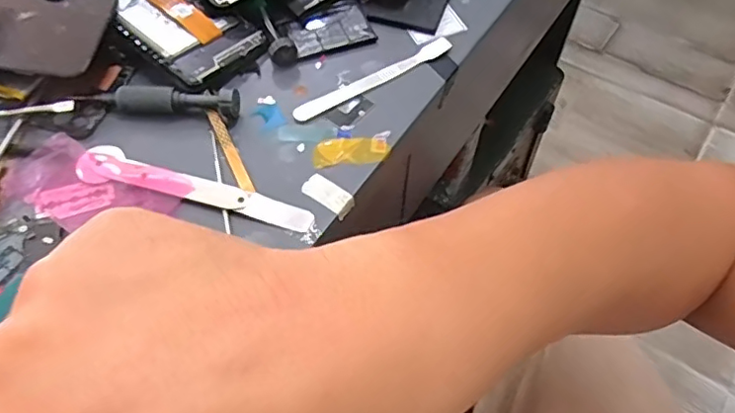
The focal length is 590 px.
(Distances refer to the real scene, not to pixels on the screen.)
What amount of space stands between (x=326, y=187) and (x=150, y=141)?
0.111m

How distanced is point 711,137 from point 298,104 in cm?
123.9

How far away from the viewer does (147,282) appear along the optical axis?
14.5cm

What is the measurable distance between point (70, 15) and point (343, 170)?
0.200 m

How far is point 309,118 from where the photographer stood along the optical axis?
36.9cm

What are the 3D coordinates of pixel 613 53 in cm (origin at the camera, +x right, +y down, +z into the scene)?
(61.3, -38.0, 146.1)

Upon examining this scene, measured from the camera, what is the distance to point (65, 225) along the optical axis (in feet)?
1.048

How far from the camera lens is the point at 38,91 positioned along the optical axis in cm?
36.0

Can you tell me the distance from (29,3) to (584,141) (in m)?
1.190

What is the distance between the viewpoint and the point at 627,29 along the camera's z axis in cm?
151.8

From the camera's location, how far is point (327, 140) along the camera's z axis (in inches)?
14.12

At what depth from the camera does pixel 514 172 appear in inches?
39.38

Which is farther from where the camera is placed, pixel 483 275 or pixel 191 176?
pixel 191 176

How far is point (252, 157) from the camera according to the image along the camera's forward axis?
1.147 ft

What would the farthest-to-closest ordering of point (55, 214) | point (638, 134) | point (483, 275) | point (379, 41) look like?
1. point (638, 134)
2. point (379, 41)
3. point (55, 214)
4. point (483, 275)

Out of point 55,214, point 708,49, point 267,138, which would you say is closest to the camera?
point 55,214

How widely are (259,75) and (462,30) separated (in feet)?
0.480

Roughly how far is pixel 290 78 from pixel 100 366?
0.286 m

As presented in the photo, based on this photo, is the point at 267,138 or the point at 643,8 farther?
the point at 643,8

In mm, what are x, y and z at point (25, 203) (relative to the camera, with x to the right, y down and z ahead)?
(-192, -2, 329)

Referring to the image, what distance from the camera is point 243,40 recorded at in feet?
1.274

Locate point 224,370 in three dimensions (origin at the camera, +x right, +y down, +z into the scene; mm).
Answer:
(-33, 38, 135)

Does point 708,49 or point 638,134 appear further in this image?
point 708,49
